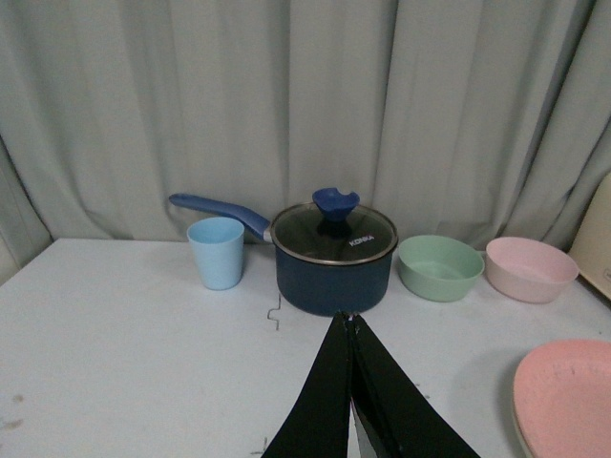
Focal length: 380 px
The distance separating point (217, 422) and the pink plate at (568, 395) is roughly 353 millimetres.
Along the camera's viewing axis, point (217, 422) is 366 millimetres out.
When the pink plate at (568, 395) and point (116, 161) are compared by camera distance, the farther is point (116, 161).
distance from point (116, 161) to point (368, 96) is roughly 360 millimetres
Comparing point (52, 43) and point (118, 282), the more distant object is point (118, 282).
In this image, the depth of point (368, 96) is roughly 486 millimetres.
